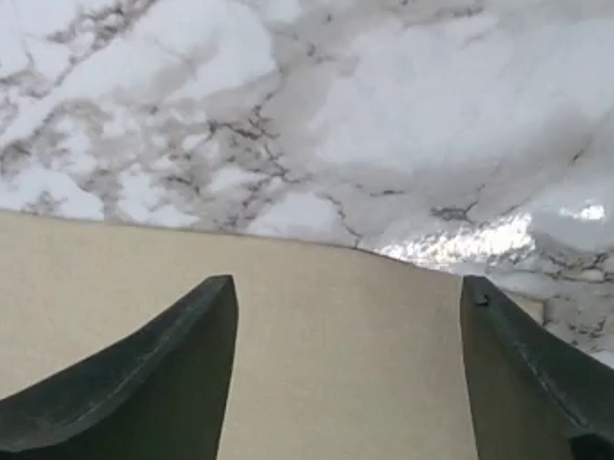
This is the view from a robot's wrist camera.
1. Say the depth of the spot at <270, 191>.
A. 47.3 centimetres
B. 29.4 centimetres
B
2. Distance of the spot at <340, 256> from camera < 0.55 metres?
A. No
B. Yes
B
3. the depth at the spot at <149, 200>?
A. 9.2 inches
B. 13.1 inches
B
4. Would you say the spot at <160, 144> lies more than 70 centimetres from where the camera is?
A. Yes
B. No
B
